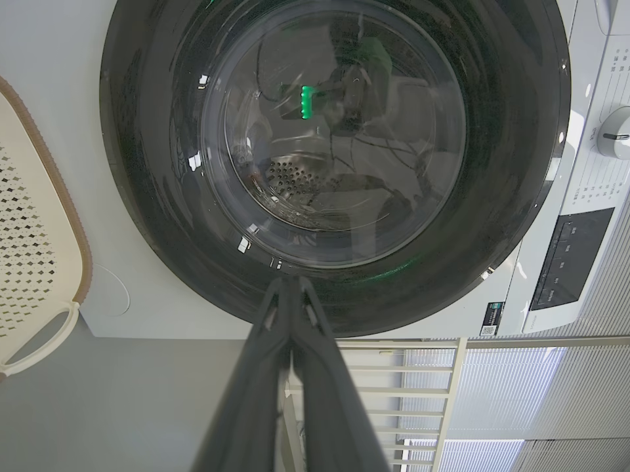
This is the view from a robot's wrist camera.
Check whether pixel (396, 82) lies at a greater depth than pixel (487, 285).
no
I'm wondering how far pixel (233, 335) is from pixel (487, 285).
35.5 centimeters
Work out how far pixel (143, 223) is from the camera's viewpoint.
33.8 centimeters
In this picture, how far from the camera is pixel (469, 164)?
32.4 centimeters
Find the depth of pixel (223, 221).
36.3 centimeters
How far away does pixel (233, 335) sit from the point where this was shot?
47.8 centimeters
